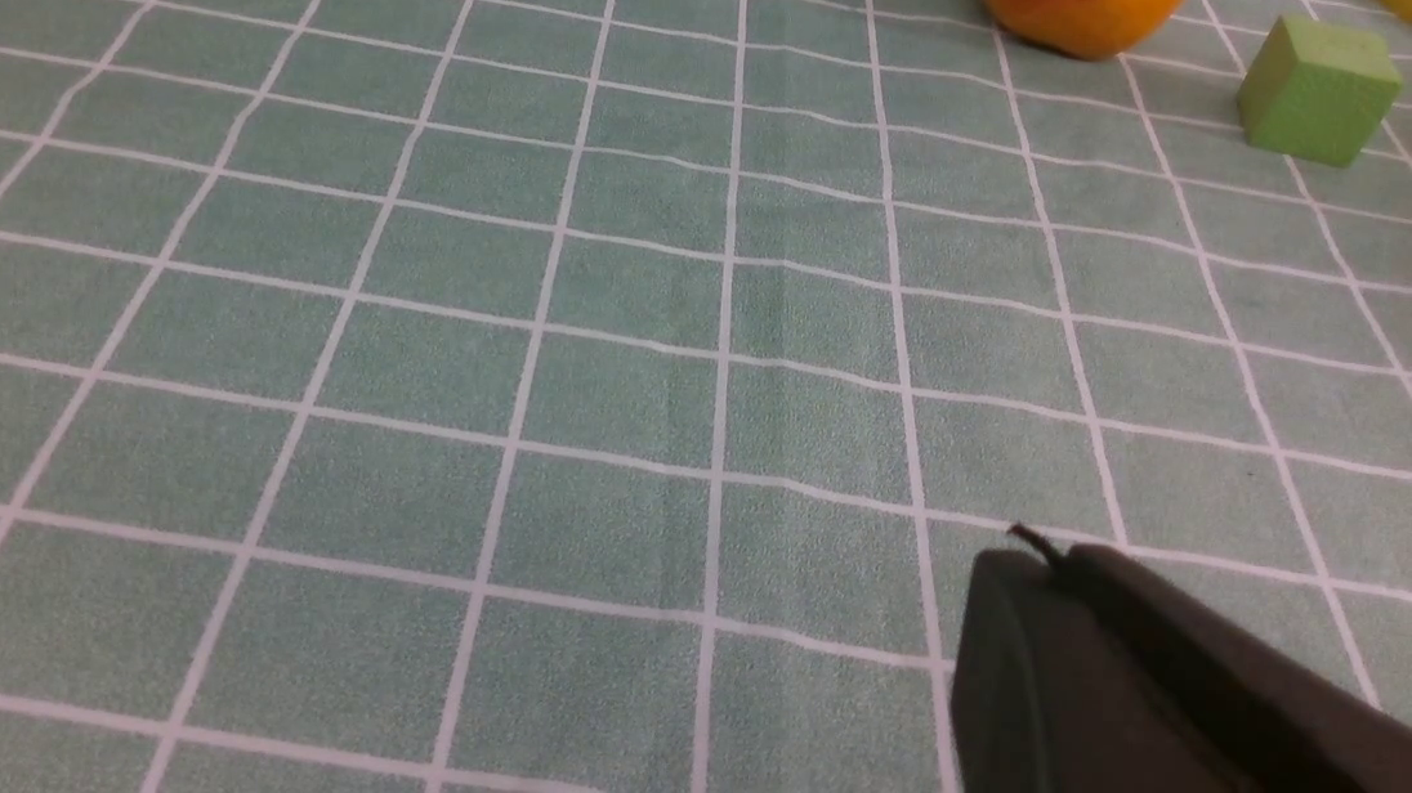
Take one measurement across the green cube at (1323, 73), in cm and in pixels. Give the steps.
Physical size ~ 4.8 cm
Opposite edges: (1302, 158), (1336, 24)
Apparent size = sqrt((1336 - 1302)**2 + (158 - 24)**2) = 138 px
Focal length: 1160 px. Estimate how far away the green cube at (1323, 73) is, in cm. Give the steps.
Distance from the camera = focal length * physical size / apparent size = 1160 * 4.8 / 138 = 40.3 cm
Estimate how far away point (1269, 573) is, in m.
0.282
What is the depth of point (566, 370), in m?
0.297
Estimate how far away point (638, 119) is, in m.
0.382
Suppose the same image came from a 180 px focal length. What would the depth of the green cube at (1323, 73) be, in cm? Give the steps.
Distance from the camera = focal length * physical size / apparent size = 180 * 4.8 / 138 = 6.3 cm
